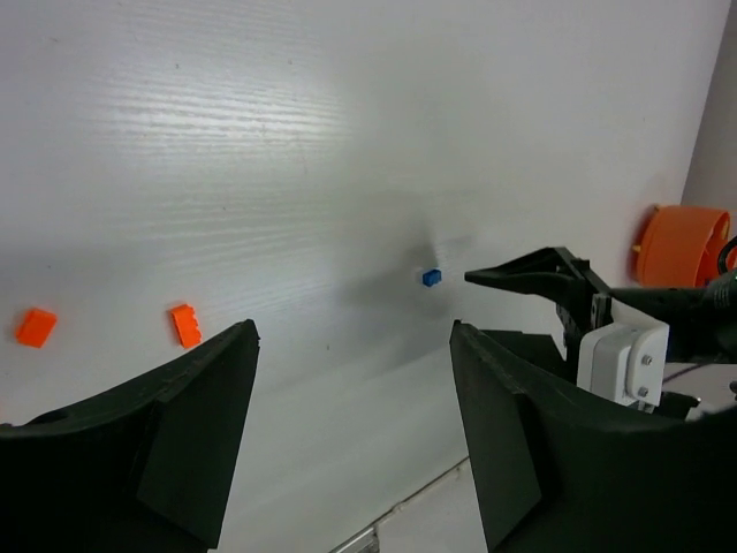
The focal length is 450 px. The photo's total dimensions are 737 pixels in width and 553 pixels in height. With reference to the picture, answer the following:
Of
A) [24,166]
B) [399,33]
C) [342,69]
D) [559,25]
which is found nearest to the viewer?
[24,166]

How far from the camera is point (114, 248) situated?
0.743 ft

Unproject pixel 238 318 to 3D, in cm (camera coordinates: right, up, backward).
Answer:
(-8.4, -2.6, -28.4)

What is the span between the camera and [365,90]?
30.1 cm

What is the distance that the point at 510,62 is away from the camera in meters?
0.395

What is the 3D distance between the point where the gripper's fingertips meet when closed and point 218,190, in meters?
0.148

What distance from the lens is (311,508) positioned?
0.374 m

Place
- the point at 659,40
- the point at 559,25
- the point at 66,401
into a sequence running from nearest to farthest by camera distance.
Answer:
the point at 66,401, the point at 559,25, the point at 659,40

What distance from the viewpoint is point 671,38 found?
0.605 metres

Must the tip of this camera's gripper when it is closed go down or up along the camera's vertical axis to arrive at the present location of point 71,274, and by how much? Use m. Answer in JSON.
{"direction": "up", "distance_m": 0.020}

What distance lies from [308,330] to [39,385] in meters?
0.157

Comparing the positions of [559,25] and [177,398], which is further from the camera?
[559,25]

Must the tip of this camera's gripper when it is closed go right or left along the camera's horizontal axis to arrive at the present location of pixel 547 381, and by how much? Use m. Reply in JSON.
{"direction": "right", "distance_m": 0.043}

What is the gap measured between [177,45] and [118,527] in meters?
0.222

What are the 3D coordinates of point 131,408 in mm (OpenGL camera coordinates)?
(-42, -23, -78)

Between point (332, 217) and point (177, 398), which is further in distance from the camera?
point (332, 217)

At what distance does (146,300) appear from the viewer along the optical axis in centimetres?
24.3

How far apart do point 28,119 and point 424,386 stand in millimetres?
358

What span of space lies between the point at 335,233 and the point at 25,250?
0.175 m

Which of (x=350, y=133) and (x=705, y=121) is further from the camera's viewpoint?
(x=705, y=121)

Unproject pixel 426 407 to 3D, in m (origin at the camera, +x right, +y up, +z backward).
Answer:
(0.053, -0.129, -0.447)

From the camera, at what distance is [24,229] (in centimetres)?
20.0

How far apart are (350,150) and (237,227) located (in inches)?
3.72

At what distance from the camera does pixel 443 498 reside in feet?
1.668

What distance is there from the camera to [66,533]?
0.062 metres

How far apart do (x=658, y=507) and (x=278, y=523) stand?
0.364 meters

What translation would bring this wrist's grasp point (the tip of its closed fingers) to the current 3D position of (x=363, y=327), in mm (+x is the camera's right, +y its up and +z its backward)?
(-1, -22, -209)
